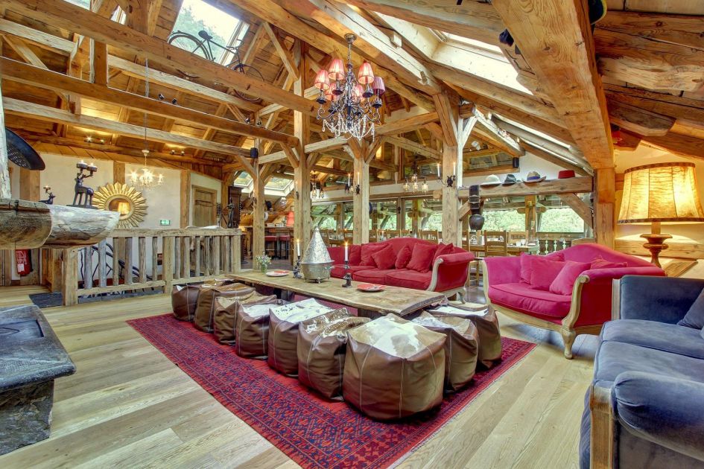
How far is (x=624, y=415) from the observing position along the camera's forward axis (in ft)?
2.43

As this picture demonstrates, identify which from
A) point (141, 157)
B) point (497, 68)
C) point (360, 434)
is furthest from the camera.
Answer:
point (141, 157)

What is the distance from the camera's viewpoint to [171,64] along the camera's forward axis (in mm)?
3758

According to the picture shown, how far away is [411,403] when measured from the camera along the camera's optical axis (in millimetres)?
1578

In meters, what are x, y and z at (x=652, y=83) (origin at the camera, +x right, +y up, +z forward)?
(1.66, 0.84, 1.74)

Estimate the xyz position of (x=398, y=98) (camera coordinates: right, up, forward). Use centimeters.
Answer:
(121, 350, 809)

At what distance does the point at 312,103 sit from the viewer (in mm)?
5484

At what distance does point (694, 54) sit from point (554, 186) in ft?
10.3

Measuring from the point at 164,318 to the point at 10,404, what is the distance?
2142mm

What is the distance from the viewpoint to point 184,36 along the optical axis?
4961mm

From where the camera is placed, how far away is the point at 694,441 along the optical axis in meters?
0.65

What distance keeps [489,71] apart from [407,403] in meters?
3.54

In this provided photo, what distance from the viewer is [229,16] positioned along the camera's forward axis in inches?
234

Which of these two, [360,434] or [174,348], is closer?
[360,434]

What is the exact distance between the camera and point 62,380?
207cm

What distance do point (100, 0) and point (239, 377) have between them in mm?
5839

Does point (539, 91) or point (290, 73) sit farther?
point (290, 73)

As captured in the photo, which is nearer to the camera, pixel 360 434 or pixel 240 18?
pixel 360 434

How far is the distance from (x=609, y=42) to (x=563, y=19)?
2.74ft

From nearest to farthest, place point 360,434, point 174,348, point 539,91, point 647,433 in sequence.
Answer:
point 647,433
point 360,434
point 539,91
point 174,348

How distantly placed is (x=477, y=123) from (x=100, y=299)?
681cm

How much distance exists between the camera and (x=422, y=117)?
5.10 metres

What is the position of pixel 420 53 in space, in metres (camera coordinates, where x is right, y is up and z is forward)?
(0.87, 2.30, 3.98)
